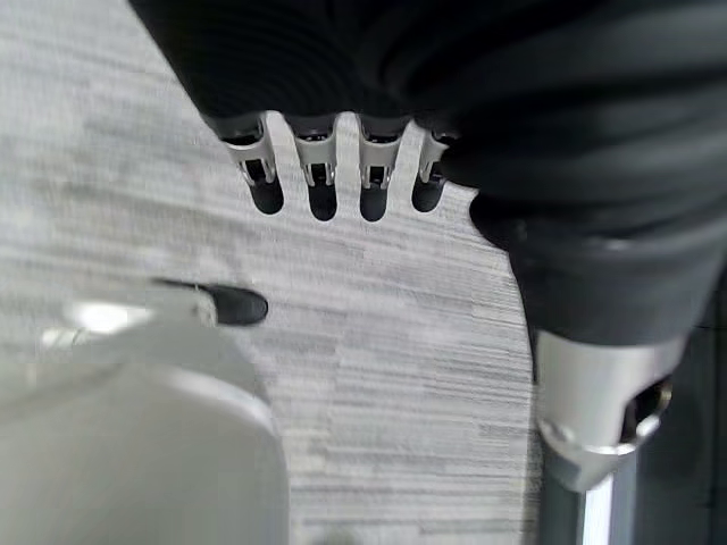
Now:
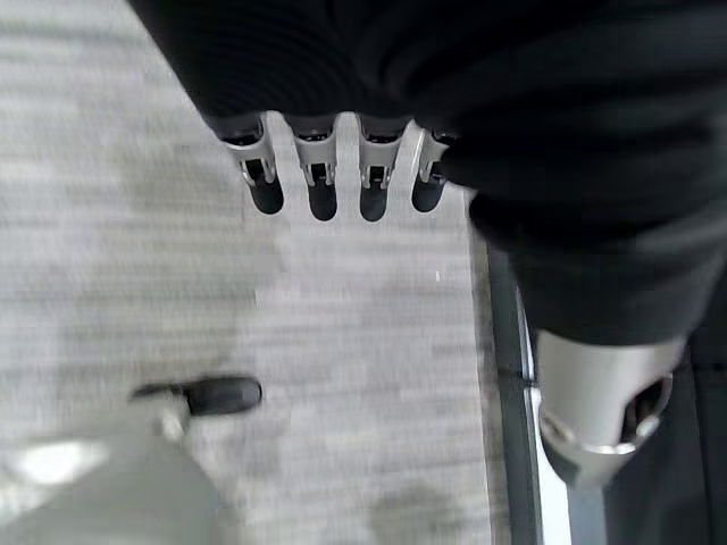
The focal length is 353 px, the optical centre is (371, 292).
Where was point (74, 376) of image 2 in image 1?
[161, 219]
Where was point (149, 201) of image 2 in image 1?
hidden
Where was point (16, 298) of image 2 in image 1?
[114, 125]
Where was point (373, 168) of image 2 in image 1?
on the gripper
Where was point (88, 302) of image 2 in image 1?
[188, 151]
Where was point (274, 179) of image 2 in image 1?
on the gripper
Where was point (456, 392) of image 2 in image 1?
[499, 322]
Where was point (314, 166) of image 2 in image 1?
on the gripper
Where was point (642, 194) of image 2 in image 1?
on the gripper
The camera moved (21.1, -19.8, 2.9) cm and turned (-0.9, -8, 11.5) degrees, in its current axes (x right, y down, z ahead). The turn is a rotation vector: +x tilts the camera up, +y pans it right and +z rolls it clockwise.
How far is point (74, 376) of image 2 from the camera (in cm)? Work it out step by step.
Same point in image 1: (161, 219)
Lens distortion: small
Corrected for the turn = (161, 219) rotated by (0.9, 8, -11.5) degrees = (212, 254)
Shift in x = 212 - 74 = 138 px
Pixels from centre = 212 - 371 = -159 px
Depth = (focal length * move right - pixels from centre * move ahead) / shift = (353 * 21.1 - (-159) * 2.9) / 138 = (7448.3 - (-461.1)) / 138 = 7909.4 / 138 = 57.3 cm
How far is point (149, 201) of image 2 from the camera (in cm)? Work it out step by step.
Same point in image 1: hidden, so can't triangulate
Depth by eye ≈ 60.8 cm
